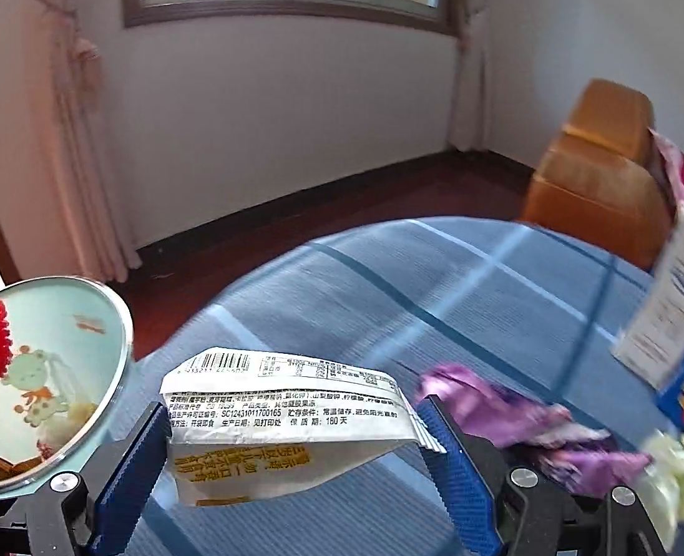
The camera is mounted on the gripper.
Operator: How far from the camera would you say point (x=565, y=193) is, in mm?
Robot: 881 millimeters
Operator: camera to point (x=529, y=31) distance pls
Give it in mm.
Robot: 1822 millimeters
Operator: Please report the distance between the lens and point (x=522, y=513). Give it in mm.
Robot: 60 millimeters
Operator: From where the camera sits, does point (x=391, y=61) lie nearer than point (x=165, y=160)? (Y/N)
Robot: N
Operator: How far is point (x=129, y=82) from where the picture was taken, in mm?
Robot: 915 millimeters
